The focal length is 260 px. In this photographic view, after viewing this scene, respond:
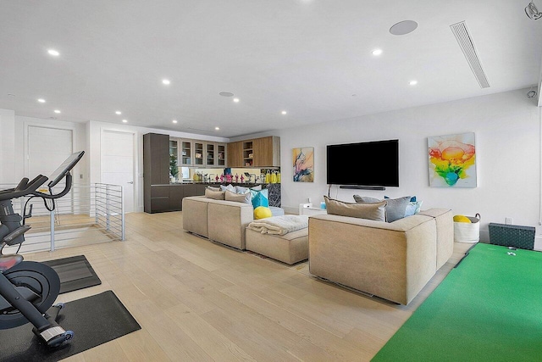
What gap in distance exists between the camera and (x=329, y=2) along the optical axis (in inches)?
81.4

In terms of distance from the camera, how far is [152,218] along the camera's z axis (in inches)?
255

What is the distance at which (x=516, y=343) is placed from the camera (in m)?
1.68

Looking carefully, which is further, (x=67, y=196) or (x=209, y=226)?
(x=67, y=196)

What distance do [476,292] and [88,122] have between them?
8.28 metres

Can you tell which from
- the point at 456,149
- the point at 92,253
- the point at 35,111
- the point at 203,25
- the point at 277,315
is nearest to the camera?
the point at 277,315

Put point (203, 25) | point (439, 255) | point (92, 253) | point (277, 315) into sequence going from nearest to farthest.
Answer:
point (277, 315) → point (203, 25) → point (439, 255) → point (92, 253)

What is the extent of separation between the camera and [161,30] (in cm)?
246

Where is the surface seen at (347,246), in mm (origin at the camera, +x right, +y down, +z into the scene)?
(708, 602, 2379)

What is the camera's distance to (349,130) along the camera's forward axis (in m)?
6.18

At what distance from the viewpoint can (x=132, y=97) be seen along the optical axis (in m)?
4.62

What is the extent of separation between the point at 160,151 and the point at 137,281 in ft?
17.9

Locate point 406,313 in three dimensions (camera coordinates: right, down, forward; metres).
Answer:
(1.08, 1.06, 2.06)

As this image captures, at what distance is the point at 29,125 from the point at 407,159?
8714mm

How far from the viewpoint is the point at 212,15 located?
2250 mm

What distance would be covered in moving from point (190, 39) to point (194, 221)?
2.99 metres

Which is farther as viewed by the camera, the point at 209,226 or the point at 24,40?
the point at 209,226

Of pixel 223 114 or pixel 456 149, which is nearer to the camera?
pixel 456 149

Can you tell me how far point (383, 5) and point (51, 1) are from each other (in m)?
2.68

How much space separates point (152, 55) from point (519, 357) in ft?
13.3

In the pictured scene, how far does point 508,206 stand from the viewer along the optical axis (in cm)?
423

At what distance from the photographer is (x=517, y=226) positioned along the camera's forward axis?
396 centimetres

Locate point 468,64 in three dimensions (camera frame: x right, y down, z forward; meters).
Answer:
(2.46, -1.45, 3.20)
